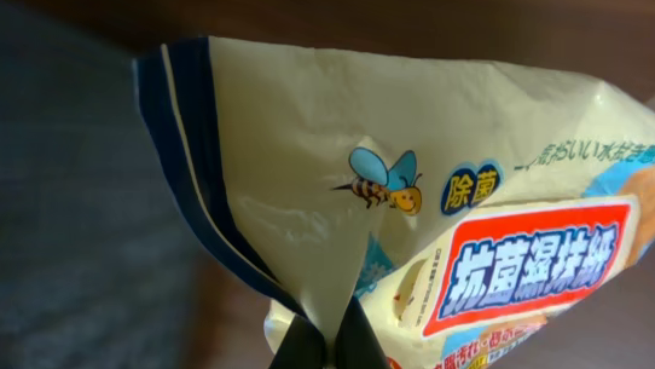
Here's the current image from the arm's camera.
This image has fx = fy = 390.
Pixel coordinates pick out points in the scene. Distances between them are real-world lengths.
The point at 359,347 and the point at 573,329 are 277 millimeters apart.
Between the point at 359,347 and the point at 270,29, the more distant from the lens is the point at 270,29.
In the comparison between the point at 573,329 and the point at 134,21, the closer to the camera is the point at 573,329.
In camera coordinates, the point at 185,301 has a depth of 376 millimeters.
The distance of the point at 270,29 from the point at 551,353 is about 333 millimeters.
